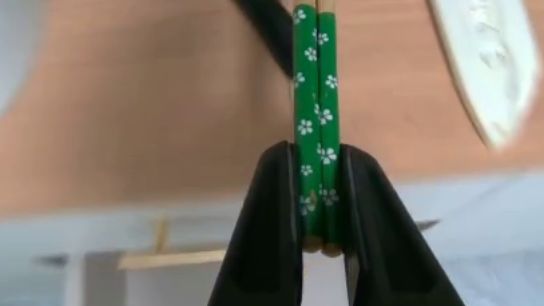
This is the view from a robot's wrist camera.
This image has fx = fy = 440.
Operator: Given pixel x=82, y=138 and pixel x=366, y=167, return the one closer to the camera.
Robot: pixel x=366, y=167
Operator: What is the distance between pixel x=189, y=169 and pixel x=82, y=138, measured point to point, in cm? Leave out the unit.
Robot: 5.9
Operator: I want to know how far pixel x=222, y=8 is from the camera. Give it in cm. Leave out the unit.
Robot: 26.4
Operator: Relative to the camera, is pixel x=189, y=169 farther off than pixel x=540, y=34?
Robot: no
Operator: how far is it pixel x=222, y=8 to pixel x=366, y=167
Give it in cm. Leave out the unit.
Robot: 17.5
Operator: Check: pixel x=87, y=87 nearer than 15 cm to camera?
Robot: no
Operator: Need depth of pixel x=362, y=103 from the camera. Give it in cm. Leave out the unit.
Robot: 24.3
